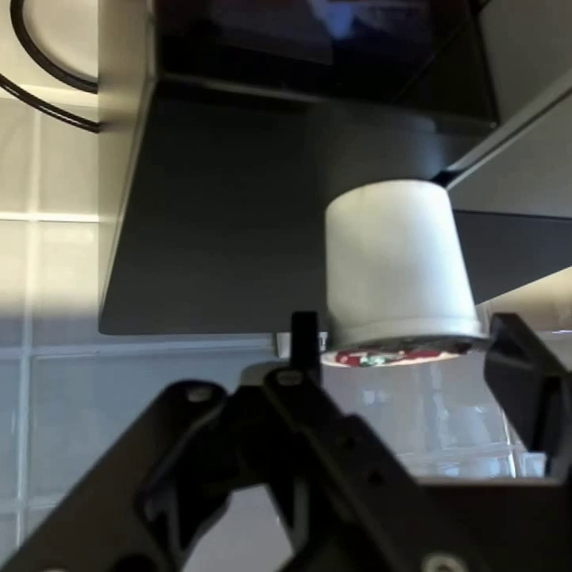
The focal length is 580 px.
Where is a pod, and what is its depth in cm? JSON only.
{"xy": [400, 261], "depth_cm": 14.8}
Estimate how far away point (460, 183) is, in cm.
16.7
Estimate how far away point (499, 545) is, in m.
0.082
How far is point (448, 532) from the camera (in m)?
0.073
